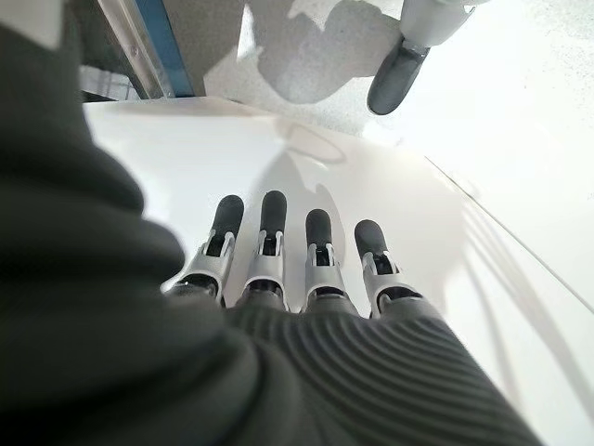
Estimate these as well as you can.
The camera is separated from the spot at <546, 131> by 485 millimetres.
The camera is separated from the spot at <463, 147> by 524 millimetres.
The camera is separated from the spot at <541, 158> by 503 millimetres.
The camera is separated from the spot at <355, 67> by 506 millimetres.
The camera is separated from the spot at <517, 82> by 468 millimetres.
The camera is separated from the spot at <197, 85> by 578 millimetres.
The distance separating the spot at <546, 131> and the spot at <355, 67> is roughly 356 millimetres.
